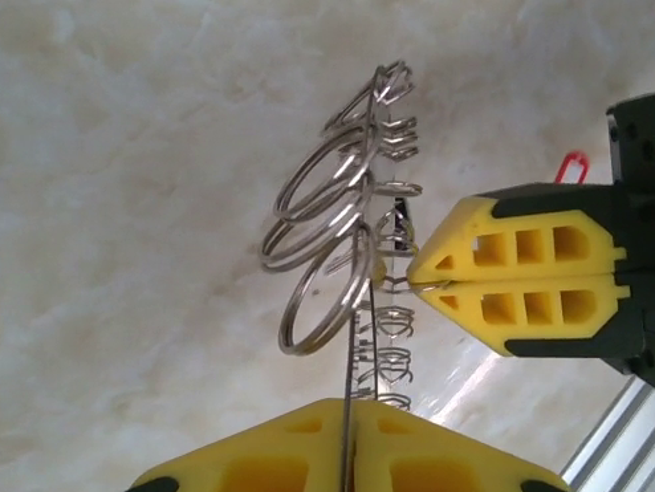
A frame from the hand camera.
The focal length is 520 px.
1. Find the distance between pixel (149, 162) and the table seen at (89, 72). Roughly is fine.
7 centimetres
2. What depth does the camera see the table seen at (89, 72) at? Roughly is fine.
36 centimetres
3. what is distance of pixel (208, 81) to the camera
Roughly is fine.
38 centimetres
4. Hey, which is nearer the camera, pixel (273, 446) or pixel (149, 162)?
pixel (273, 446)
